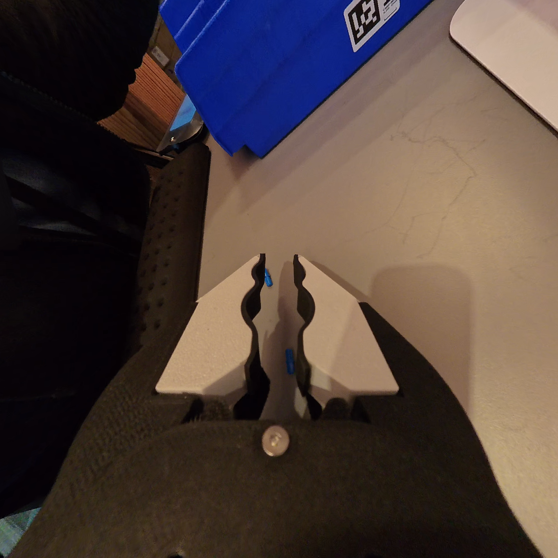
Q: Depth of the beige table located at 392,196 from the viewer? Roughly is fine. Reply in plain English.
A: Close to 156 mm.
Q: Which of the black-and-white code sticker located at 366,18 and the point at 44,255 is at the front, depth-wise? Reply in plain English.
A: the black-and-white code sticker located at 366,18
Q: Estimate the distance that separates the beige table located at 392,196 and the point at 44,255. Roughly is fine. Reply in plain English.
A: Around 292 mm, point to point.
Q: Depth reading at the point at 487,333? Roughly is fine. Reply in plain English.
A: About 110 mm from the camera.
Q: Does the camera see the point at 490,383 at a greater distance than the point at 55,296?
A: No.
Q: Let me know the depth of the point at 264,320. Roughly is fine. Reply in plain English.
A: It's roughly 183 mm from the lens.
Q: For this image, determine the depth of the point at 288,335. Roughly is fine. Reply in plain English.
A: It's about 167 mm away.
